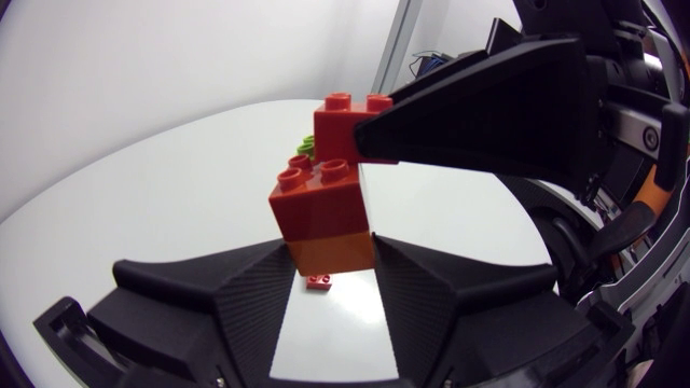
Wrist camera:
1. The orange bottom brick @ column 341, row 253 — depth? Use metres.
About 0.094 metres.
